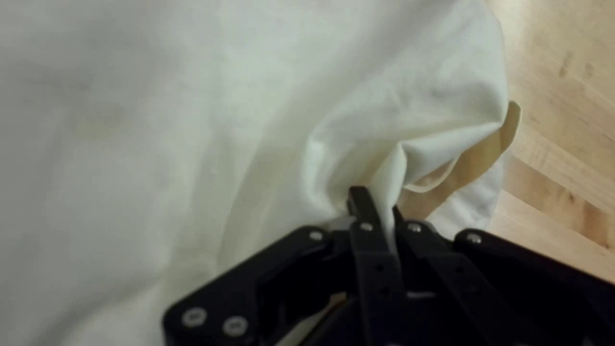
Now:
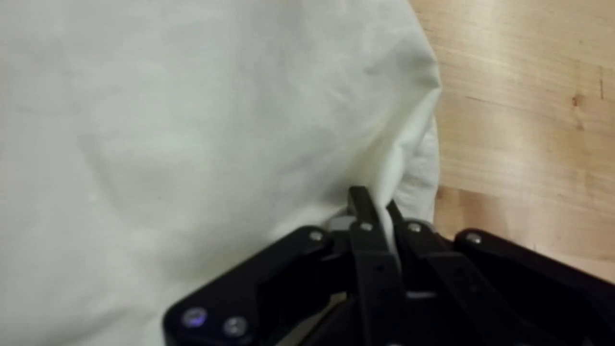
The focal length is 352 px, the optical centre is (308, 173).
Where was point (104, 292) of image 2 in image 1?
hidden
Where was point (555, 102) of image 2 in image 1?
out of view
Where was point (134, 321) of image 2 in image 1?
hidden
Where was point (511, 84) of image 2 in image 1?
out of view
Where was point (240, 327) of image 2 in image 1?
on the gripper
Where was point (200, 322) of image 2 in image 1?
on the gripper
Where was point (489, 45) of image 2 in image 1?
out of view
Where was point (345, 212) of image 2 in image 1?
moved
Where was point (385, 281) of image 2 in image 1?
on the gripper
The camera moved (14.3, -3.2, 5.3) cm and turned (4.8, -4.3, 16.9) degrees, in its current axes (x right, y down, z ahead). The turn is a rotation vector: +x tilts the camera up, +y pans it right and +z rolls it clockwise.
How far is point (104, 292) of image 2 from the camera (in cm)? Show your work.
In image 1: hidden, so can't triangulate
Depth by eye ≈ 15.9 cm
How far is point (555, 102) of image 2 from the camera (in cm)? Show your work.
In image 1: out of view, so can't triangulate
Depth by eye ≈ 22.4 cm
